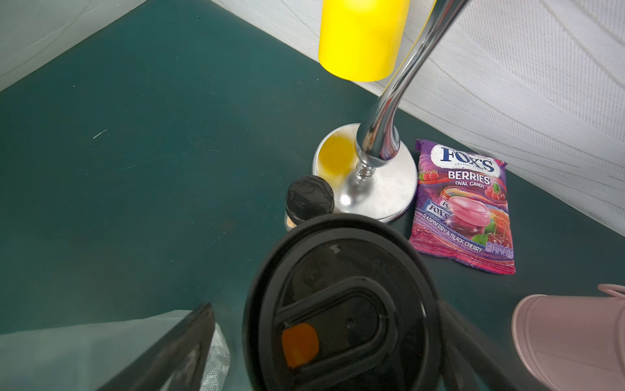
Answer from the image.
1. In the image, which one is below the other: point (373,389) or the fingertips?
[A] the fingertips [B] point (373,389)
[B]
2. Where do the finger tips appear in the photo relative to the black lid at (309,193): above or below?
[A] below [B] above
[A]
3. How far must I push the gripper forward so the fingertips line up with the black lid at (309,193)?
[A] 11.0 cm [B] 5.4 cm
[A]
